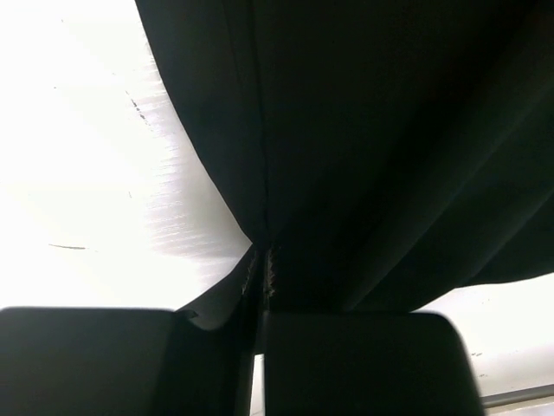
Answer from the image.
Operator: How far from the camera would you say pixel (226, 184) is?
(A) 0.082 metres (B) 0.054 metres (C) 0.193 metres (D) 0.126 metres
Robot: (D)
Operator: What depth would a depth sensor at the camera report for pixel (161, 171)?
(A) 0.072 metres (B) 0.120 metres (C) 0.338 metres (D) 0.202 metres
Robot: (B)
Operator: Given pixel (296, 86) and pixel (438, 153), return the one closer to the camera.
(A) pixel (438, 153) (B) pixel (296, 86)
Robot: (B)
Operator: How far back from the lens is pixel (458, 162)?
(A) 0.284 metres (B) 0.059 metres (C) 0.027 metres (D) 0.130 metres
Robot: (D)
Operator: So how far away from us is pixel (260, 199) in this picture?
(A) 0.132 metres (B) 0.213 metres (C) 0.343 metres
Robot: (A)
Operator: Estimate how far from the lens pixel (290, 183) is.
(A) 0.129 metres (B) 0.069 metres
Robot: (A)
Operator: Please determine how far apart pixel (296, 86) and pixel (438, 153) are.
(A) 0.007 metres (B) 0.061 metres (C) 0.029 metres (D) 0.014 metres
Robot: (B)
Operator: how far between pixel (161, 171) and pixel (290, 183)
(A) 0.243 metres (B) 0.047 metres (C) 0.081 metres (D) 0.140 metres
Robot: (B)
